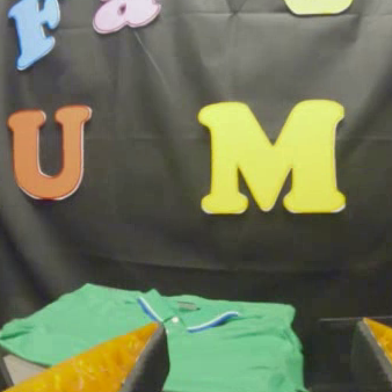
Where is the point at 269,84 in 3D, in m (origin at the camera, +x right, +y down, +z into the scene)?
(0.174, -0.317, 0.871)

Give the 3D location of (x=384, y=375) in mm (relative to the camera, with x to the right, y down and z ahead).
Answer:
(57, 68, 96)

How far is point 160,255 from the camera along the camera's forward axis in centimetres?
103.1

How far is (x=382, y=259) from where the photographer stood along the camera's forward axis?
87.2cm

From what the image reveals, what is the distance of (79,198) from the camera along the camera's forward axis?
3.538 ft

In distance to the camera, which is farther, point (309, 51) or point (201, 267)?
point (201, 267)

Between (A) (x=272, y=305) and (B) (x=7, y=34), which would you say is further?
(B) (x=7, y=34)

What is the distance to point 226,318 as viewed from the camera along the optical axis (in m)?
0.544

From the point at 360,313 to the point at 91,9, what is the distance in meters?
1.298

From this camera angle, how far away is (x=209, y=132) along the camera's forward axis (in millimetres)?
934

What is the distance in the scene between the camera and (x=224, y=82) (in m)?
0.901

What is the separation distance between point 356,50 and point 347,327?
72.8 centimetres

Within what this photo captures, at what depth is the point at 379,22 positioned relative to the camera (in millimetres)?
754

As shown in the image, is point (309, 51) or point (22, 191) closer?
point (309, 51)

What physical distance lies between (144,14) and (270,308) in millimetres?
919

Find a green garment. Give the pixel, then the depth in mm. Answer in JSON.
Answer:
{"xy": [211, 346], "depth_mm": 460}

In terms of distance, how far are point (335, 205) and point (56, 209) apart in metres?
0.816

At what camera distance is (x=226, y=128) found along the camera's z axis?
91.9cm
